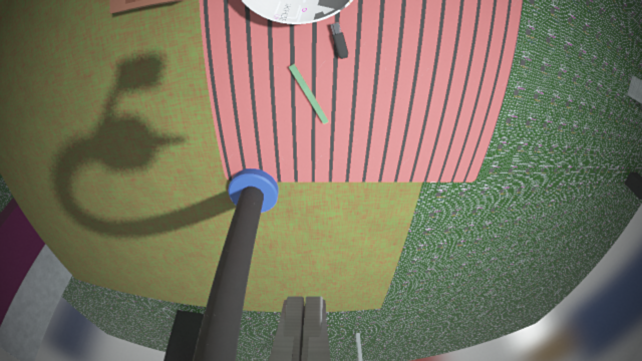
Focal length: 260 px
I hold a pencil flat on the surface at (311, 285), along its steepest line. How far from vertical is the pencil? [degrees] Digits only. 90
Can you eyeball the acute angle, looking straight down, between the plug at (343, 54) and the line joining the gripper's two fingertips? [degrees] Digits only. 76
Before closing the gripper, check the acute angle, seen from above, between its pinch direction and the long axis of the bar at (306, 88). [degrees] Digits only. 64
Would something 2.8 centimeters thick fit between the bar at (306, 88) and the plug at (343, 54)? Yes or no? yes
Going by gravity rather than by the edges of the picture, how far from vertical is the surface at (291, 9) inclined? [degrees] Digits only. 43
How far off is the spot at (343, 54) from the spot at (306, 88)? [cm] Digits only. 7.2
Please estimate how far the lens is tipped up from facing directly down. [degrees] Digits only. 37
